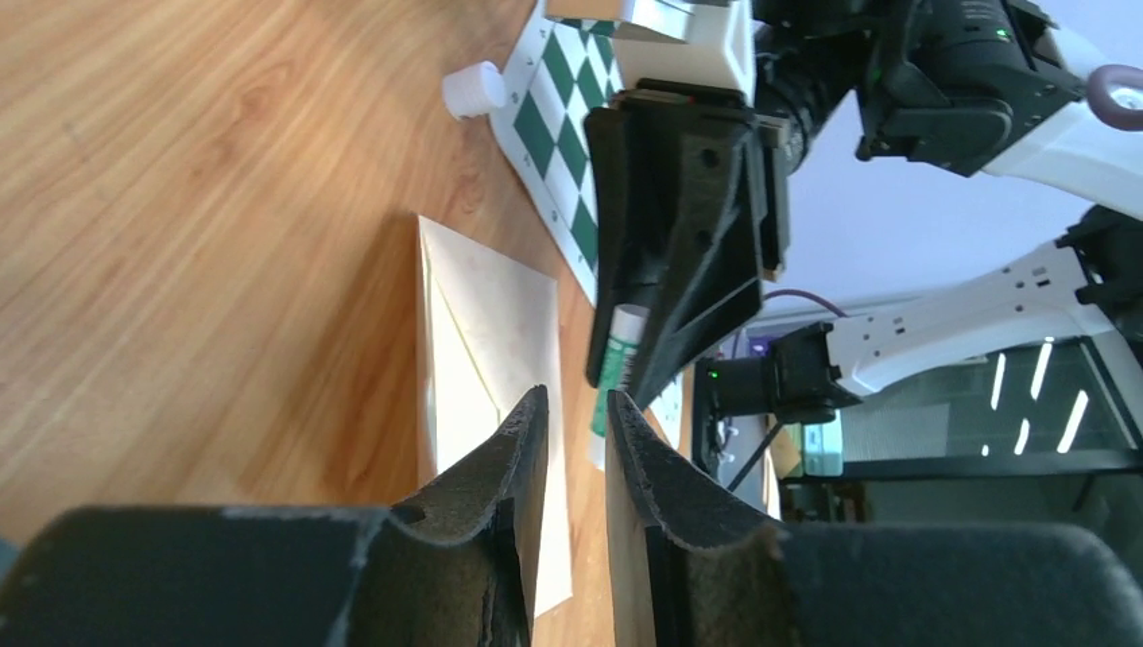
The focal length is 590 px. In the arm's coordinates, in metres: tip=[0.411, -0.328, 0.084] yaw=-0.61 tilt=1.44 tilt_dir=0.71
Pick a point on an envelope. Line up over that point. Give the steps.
Envelope: at (493, 324)
Where the gripper would land: (364, 425)
Offset right in the picture ≈ 0.065 m
Offset up in the picture ≈ 0.060 m
Picture right, in the arm's axes = (cos(yaw), sin(yaw)) = (cos(-0.61), sin(-0.61)) = (0.820, -0.573)
Picture up, in the arm's axes = (-sin(yaw), cos(yaw)) = (0.573, 0.820)
Move = offset right * picture right + offset up * picture up = 0.065 * (0.820, -0.573) + 0.060 * (0.573, 0.820) = (0.088, 0.012) m
New position = tip + move = (0.411, -0.328) + (0.088, 0.012) = (0.499, -0.316) m
Length of the move = sqrt(0.088^2 + 0.012^2) = 0.089 m
Already lined up (within 0.02 m)? 0.089 >= 0.02, so no
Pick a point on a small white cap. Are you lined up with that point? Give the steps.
Small white cap: at (472, 90)
Where the gripper would land: (364, 425)
Offset right in the picture ≈ 0.014 m
Offset up in the picture ≈ 0.142 m
Picture right, in the arm's axes = (cos(yaw), sin(yaw)) = (cos(-0.61), sin(-0.61)) = (0.820, -0.573)
Picture up, in the arm's axes = (-sin(yaw), cos(yaw)) = (0.573, 0.820)
Move = offset right * picture right + offset up * picture up = 0.014 * (0.820, -0.573) + 0.142 * (0.573, 0.820) = (0.093, 0.108) m
New position = tip + move = (0.411, -0.328) + (0.093, 0.108) = (0.504, -0.220) m
Length of the move = sqrt(0.093^2 + 0.108^2) = 0.143 m
Lined up (within 0.02 m)? 0.143 >= 0.02, so no
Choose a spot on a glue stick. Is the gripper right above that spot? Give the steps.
Glue stick: at (618, 364)
Where the gripper would land: (364, 425)
Offset right in the picture ≈ 0.095 m
Offset up in the picture ≈ 0.043 m
Picture right, in the arm's axes = (cos(yaw), sin(yaw)) = (cos(-0.61), sin(-0.61)) = (0.820, -0.573)
Picture up, in the arm's axes = (-sin(yaw), cos(yaw)) = (0.573, 0.820)
Move = offset right * picture right + offset up * picture up = 0.095 * (0.820, -0.573) + 0.043 * (0.573, 0.820) = (0.103, -0.019) m
New position = tip + move = (0.411, -0.328) + (0.103, -0.019) = (0.514, -0.347) m
Length of the move = sqrt(0.103^2 + (-0.019)^2) = 0.105 m
Lined up (within 0.02 m)? 0.105 >= 0.02, so no
